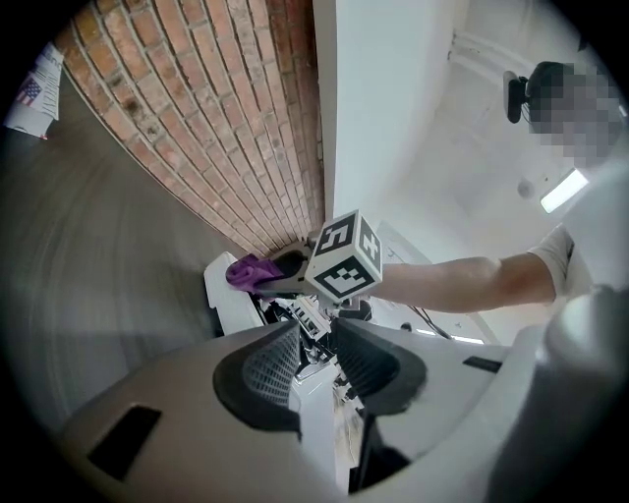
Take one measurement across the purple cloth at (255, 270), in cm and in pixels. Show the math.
Physical size ≈ 7.7 cm
Endpoints: (233, 285), (272, 260)
Size in pixels = √((272 - 233)² + (285 - 260)²) = 46 px
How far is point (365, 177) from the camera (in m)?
1.063
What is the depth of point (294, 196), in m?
0.901
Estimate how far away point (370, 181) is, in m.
1.189
